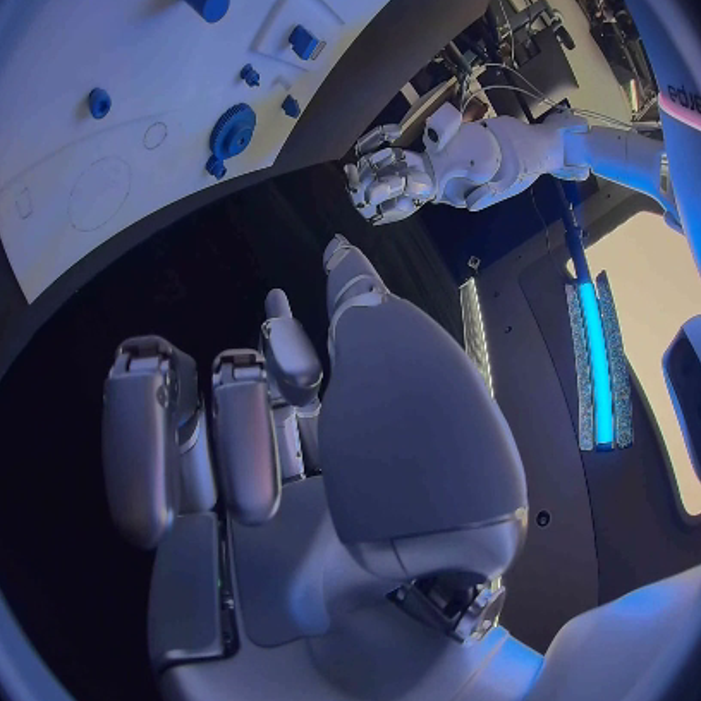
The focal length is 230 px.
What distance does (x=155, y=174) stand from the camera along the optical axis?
0.148m

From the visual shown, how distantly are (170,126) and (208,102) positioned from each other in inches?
1.61

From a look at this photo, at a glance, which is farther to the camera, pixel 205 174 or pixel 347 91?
pixel 347 91

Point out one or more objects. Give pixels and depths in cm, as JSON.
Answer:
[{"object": "gear", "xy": [231, 133], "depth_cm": 18.5}]

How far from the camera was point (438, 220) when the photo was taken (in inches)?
93.06

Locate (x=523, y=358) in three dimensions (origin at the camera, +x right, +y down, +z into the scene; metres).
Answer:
(1.328, 0.060, 1.495)

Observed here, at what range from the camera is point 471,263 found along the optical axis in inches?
97.59

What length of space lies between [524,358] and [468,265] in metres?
1.340

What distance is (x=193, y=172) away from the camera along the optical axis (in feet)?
0.649

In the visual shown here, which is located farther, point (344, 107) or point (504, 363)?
point (504, 363)

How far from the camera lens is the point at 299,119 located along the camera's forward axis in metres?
0.300

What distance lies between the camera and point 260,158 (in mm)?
303

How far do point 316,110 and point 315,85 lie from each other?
0.259 feet

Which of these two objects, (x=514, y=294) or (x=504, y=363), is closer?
(x=504, y=363)

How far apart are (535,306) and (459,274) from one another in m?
1.056

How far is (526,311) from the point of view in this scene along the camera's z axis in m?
1.699

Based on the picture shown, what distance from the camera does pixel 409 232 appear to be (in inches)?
77.48

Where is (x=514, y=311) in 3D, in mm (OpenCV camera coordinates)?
(1507, -269, 1802)
